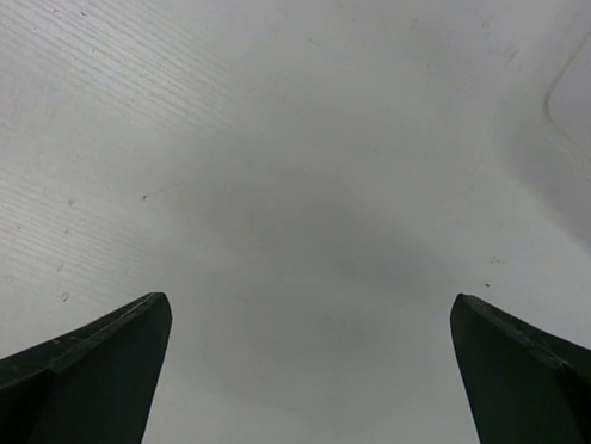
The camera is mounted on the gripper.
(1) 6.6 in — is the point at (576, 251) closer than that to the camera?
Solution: no
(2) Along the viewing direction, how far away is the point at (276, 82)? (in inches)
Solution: 9.8 in
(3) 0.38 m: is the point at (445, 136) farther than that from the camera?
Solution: no
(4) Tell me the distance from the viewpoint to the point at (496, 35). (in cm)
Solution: 26.7 cm
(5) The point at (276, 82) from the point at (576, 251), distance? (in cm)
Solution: 22.6 cm
